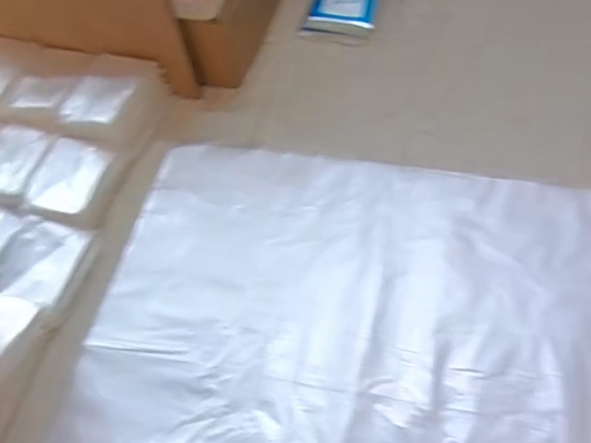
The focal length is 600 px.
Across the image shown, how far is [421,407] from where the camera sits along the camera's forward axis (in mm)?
398

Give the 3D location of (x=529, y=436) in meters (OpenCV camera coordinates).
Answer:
(0.152, 0.140, 0.380)

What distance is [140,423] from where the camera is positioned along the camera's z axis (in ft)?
1.384

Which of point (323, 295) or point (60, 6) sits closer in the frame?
point (323, 295)

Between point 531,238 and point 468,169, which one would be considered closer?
point 531,238

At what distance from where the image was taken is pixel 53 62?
0.589 m

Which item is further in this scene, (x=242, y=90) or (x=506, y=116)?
(x=242, y=90)

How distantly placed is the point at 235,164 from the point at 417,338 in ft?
0.723

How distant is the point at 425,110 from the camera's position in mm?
531

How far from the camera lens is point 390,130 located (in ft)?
1.729

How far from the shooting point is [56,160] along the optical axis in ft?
1.757

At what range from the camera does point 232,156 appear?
53.5 cm

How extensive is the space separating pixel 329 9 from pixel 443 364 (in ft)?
1.227

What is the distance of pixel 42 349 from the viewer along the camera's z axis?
17.93 inches

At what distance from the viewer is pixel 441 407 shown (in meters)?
0.395

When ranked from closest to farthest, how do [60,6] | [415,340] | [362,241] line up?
1. [415,340]
2. [362,241]
3. [60,6]

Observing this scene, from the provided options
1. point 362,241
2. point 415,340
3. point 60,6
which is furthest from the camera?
point 60,6

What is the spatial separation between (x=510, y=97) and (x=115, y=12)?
0.354 m

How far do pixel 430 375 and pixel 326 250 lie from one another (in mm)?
127

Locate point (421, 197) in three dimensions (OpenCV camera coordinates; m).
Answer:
(0.104, -0.020, 0.485)

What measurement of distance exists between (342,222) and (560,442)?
0.729 feet

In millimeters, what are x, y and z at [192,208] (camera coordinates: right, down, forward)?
(-86, -11, 510)

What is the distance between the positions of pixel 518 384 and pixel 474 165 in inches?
7.41
